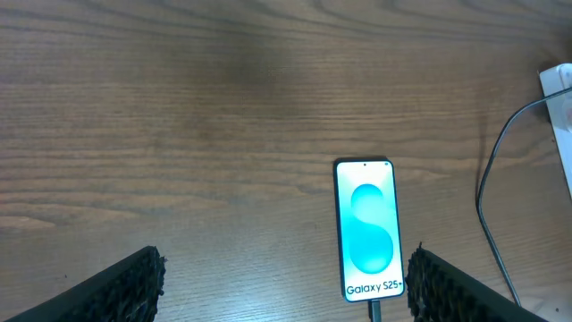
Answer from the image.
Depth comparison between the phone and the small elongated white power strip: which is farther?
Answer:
The small elongated white power strip.
